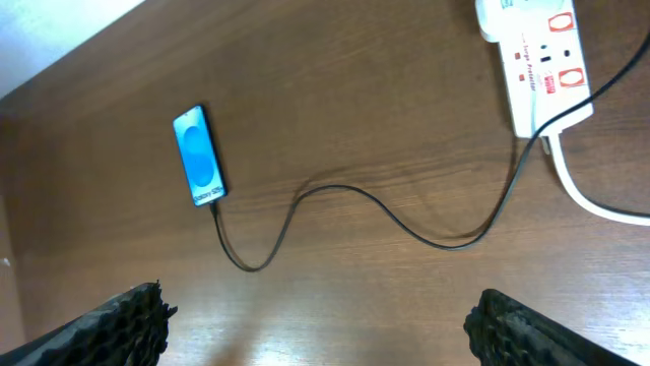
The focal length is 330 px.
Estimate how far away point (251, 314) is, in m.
0.522
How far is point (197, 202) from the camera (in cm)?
55.3
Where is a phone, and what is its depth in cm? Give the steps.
Pixel: (204, 174)
Edge pixels: (186, 111), (211, 201)
Size in pixels = sqrt((211 - 186)**2 + (201 - 111)**2) = 93 px
True size ~ 15.8 cm
Distance from the camera = focal length * true size / size in pixels = 330 * 15.8 / 93 = 56.1 cm
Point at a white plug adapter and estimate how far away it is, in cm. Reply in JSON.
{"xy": [531, 25], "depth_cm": 32.0}
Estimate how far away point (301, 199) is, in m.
0.473
